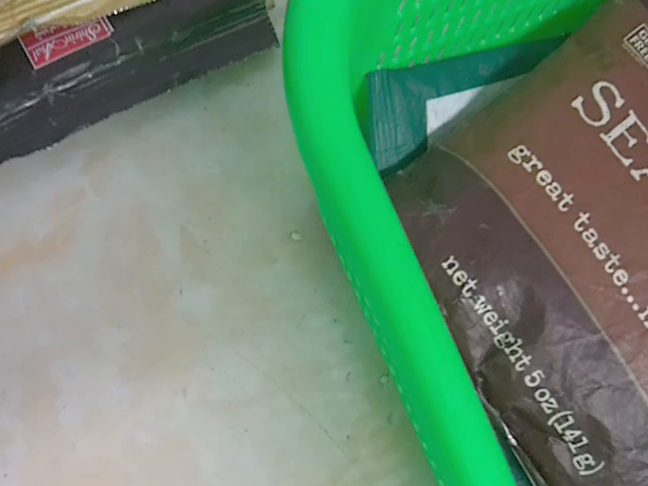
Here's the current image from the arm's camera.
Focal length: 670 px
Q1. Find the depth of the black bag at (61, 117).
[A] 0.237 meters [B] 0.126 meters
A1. A

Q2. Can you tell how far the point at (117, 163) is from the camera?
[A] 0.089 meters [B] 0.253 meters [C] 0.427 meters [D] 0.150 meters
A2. B

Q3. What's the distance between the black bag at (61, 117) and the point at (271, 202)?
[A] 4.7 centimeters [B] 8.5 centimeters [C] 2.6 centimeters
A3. B

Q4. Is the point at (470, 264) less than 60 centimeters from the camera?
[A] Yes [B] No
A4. A

